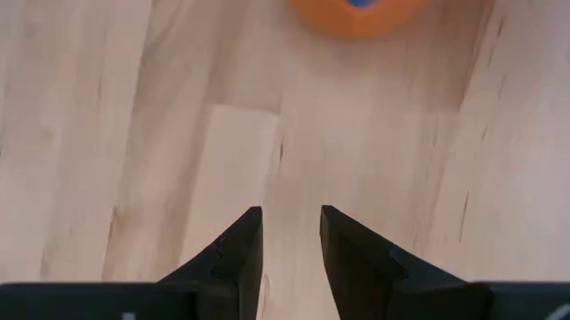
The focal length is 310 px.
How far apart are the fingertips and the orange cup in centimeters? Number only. 11.7
